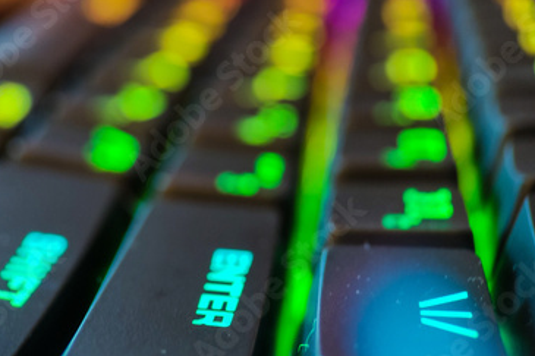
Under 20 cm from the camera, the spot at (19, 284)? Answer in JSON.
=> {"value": true}
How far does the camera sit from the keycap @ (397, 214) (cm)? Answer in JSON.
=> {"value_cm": 12.3}
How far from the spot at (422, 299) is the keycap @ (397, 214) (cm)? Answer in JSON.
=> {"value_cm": 1.3}
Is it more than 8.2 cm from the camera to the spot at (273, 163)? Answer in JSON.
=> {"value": true}
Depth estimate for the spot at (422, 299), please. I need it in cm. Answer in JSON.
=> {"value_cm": 11.3}
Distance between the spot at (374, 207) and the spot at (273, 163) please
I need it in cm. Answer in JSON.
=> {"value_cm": 1.4}
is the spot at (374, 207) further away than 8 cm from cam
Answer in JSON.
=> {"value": true}
